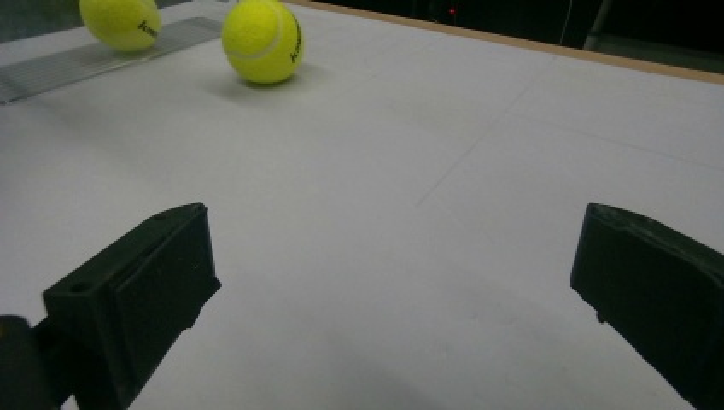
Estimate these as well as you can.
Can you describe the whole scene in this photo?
Two yellow-green tennis balls sit near the upper left on a pale, flat surface, one of them on or beside a clear, ridged strip. Two dark gripper fingers reach in from the left and right edges. The background beyond the surface's tan edge is mostly dark.
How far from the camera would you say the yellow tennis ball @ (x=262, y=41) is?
Around 28.0 cm
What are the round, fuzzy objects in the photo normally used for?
Playing tennis
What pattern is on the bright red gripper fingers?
They're not red; they're dark and plain.
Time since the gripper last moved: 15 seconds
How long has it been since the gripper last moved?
It has been 15 seconds since the gripper last moved.
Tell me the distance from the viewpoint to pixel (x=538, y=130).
Around 26.0 cm
